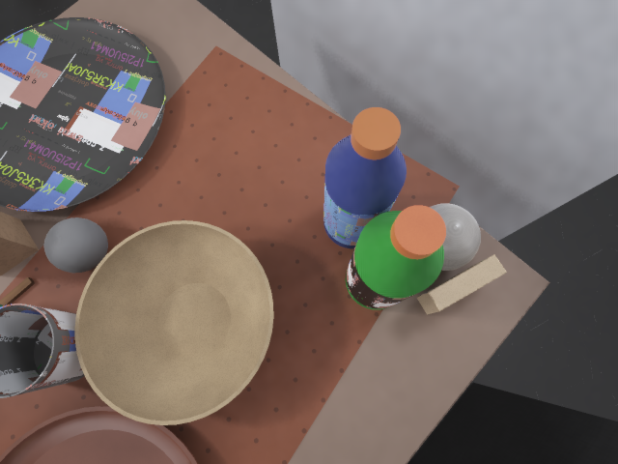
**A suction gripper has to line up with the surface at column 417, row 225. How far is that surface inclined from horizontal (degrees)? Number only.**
0

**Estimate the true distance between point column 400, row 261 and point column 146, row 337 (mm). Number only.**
279

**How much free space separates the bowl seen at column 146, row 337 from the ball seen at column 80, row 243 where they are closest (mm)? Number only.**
30

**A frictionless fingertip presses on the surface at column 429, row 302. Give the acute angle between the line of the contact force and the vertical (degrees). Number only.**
89

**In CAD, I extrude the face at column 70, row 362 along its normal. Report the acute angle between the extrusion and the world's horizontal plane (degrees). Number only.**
3

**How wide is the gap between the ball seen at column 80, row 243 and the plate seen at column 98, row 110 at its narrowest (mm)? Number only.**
23

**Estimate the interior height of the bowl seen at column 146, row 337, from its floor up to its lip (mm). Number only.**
58

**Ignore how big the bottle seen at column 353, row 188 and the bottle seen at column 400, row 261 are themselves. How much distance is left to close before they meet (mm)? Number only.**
6

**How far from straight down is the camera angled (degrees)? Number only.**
16

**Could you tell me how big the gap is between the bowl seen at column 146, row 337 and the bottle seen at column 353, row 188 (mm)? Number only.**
77

